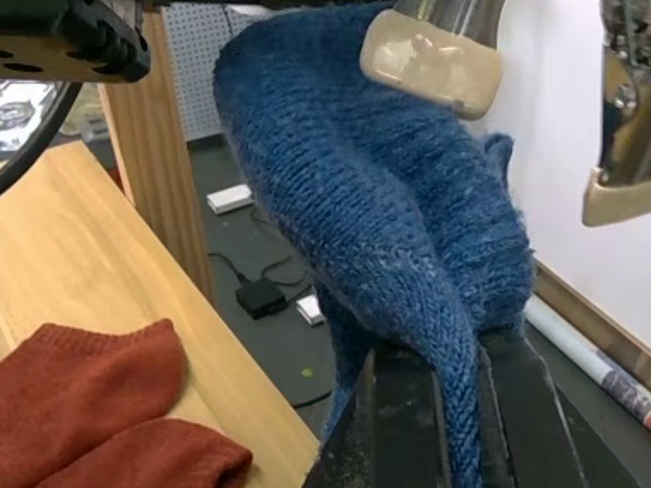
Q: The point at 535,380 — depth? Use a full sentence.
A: The point at 535,380 has a depth from the camera of 7.5 centimetres.
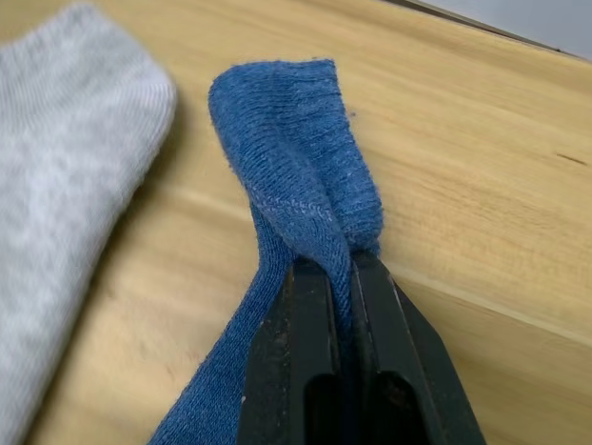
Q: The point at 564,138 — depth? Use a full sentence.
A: The point at 564,138 has a depth from the camera of 13.0 centimetres.
